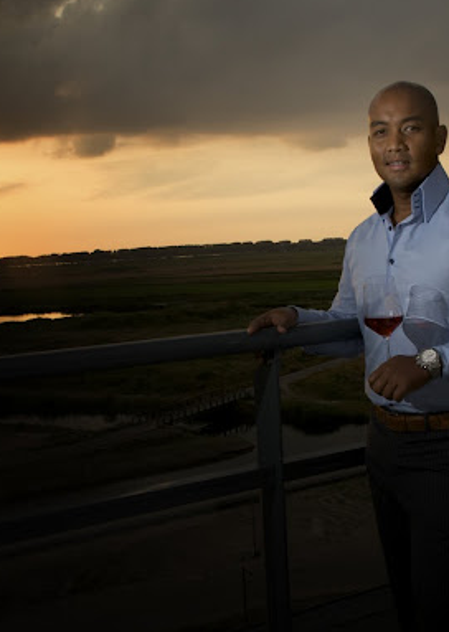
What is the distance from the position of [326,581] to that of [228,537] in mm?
8085

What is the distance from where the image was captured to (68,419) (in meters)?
69.0

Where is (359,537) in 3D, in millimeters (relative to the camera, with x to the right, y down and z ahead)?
(6008, 9882, 39533)

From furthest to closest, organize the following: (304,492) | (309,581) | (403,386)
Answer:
1. (304,492)
2. (309,581)
3. (403,386)

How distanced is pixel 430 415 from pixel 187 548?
39279mm

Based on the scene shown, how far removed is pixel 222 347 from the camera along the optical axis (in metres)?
1.84

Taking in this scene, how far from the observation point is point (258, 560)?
125ft

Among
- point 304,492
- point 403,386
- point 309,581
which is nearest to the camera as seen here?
point 403,386

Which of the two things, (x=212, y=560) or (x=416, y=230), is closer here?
(x=416, y=230)

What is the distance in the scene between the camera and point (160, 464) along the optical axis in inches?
2103

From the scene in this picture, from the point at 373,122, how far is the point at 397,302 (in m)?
0.38

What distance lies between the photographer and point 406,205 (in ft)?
6.26

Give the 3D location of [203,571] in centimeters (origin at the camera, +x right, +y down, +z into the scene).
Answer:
(-86, 1076, 3693)

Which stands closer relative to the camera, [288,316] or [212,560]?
[288,316]

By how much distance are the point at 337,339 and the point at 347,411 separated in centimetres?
6111

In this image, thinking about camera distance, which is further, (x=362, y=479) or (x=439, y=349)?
(x=362, y=479)

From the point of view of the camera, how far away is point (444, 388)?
1804 millimetres

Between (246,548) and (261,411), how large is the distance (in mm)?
39204

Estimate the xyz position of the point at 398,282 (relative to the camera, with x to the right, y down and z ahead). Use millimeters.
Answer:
(360, -67, 1870)

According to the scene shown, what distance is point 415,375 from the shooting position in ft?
5.50

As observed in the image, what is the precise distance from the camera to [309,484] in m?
49.5

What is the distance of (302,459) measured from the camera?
208cm

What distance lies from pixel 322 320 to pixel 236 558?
3774cm
